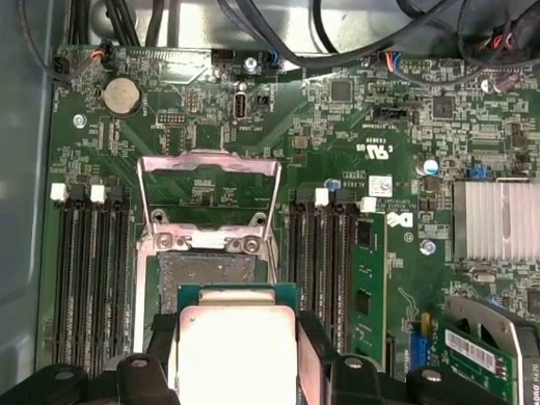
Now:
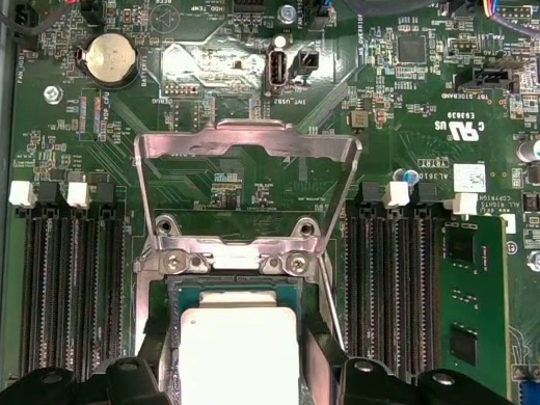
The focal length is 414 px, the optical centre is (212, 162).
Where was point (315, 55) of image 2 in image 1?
[267, 96]
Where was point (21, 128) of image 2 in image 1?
[56, 144]
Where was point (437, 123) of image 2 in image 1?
[358, 145]
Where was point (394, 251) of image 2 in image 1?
[321, 238]
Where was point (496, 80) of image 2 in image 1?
[398, 116]
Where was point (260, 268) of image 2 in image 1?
[225, 248]
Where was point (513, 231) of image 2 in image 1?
[411, 225]
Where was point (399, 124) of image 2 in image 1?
[330, 146]
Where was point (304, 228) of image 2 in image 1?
[259, 221]
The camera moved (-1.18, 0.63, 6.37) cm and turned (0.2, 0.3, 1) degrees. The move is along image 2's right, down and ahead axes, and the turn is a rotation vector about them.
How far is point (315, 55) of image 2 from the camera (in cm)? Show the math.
Same point in image 1: (267, 96)
Lens distortion: small
Corrected for the turn = (267, 96) rotated by (-0.2, -0.3, -1) degrees = (264, 97)
Shift in x = 264 - 315 = -51 px
Pixels from centre = 264 - 212 = 52 px
Depth = (focal length * move right - pixels from centre * move ahead) / shift = (414 * (-1.18) - 52 * 6.37) / (-51) = (-488.52 - 331.24) / (-51) = -819.76 / (-51) = 16.1 cm
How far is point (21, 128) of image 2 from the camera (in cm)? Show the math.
Same point in image 1: (56, 144)
Lens distortion: small
Corrected for the turn = (56, 144) rotated by (-0.2, -0.3, -1) degrees = (53, 148)
Shift in x = 53 - 21 = 32 px
Pixels from centre = 53 - 212 = -159 px
Depth = (focal length * move right - pixels from centre * move ahead) / shift = (414 * (-1.18) - (-159) * 6.37) / 32 = (-488.52 - (-1012.83)) / 32 = 524.31 / 32 = 16.4 cm
